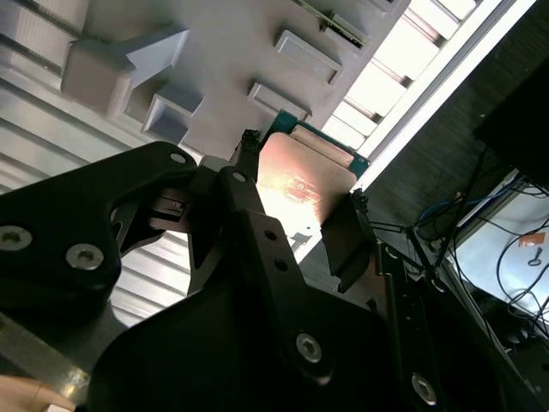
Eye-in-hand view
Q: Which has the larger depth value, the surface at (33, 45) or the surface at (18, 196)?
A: surface at (33, 45)
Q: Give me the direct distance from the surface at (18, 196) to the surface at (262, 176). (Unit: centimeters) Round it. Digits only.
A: 9
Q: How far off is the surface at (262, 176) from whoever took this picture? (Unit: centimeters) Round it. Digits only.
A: 14
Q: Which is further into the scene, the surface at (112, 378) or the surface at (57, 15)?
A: surface at (57, 15)
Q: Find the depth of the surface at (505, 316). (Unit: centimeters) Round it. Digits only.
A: 161
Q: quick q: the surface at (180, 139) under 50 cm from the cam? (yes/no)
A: Yes
